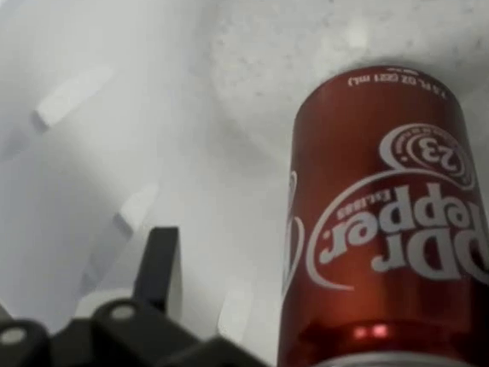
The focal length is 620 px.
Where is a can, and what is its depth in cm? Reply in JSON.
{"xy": [393, 310], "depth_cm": 13.3}
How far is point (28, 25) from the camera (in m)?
0.129
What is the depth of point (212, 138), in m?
0.229
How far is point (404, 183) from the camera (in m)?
0.158
